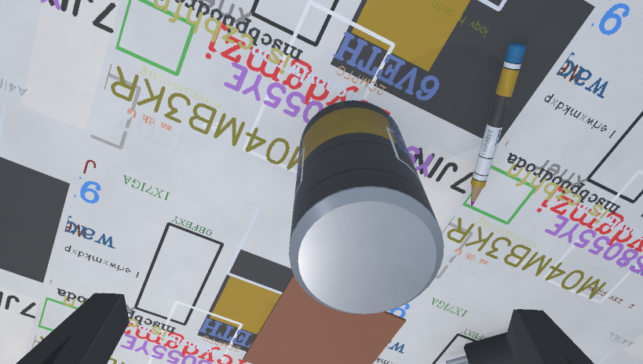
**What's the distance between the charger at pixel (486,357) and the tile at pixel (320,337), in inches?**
5.1

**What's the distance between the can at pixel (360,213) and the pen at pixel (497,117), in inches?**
5.7

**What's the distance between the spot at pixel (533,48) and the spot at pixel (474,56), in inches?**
1.4

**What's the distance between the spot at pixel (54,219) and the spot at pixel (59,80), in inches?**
4.0

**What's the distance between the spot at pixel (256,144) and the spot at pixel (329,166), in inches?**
4.1

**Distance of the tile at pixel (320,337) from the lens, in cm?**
37.9

